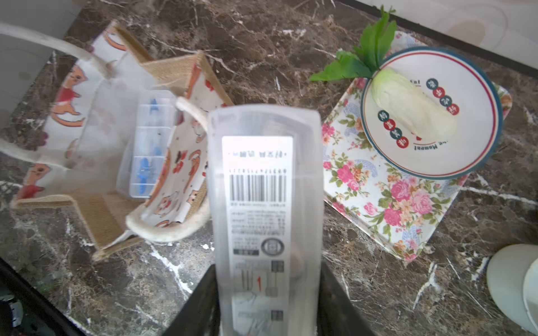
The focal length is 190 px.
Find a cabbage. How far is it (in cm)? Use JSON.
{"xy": [423, 117], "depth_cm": 26.6}
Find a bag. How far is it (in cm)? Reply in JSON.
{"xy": [88, 128], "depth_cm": 23.7}
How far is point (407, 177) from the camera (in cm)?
30.0
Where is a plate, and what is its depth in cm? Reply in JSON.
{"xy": [452, 82], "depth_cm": 29.1}
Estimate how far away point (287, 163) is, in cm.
6.6
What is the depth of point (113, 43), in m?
0.222
